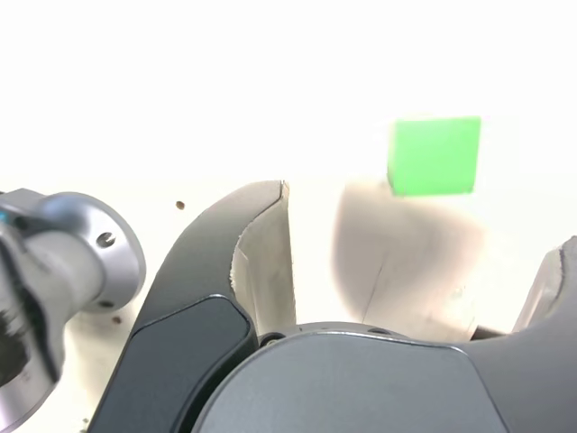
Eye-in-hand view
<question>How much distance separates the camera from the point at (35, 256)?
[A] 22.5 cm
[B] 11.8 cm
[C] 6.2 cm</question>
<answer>[A] 22.5 cm</answer>
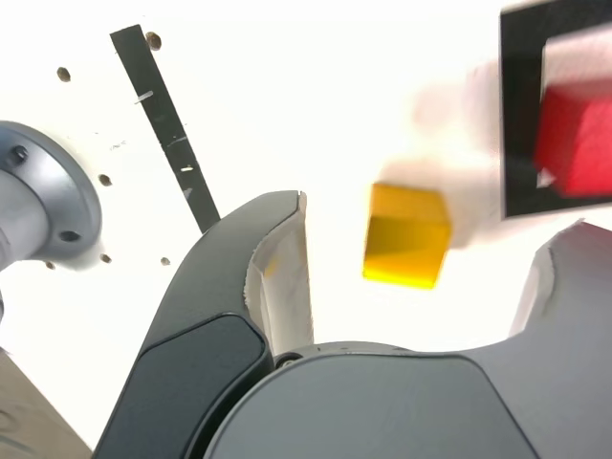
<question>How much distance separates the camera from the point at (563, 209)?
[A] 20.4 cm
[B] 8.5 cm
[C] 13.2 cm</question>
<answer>[A] 20.4 cm</answer>
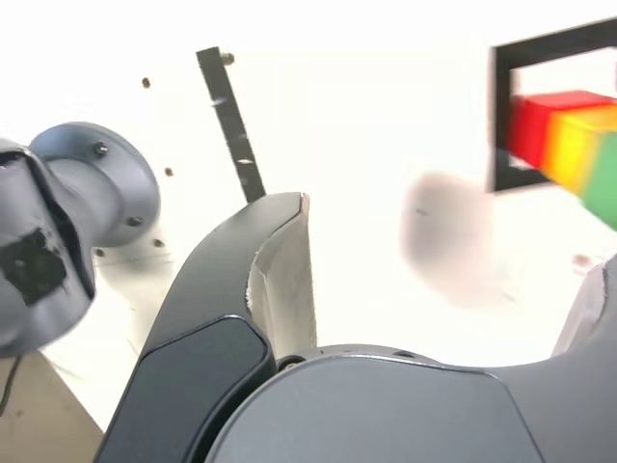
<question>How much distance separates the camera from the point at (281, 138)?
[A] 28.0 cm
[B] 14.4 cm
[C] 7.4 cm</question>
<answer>[A] 28.0 cm</answer>
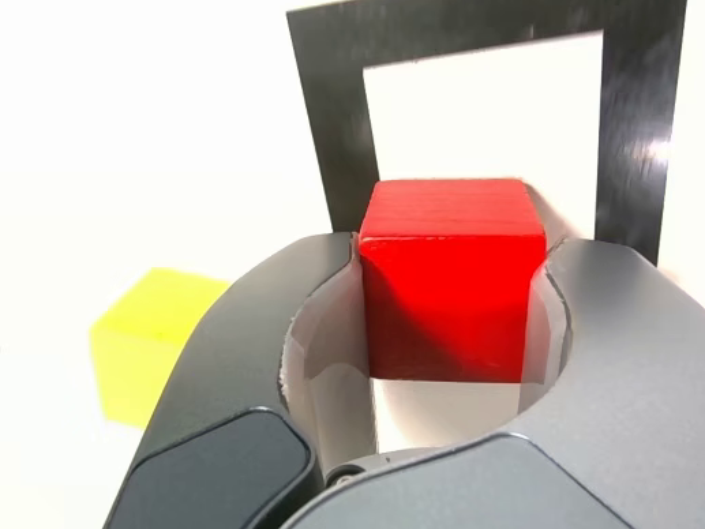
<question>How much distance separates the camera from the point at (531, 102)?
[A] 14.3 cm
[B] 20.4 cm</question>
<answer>[A] 14.3 cm</answer>
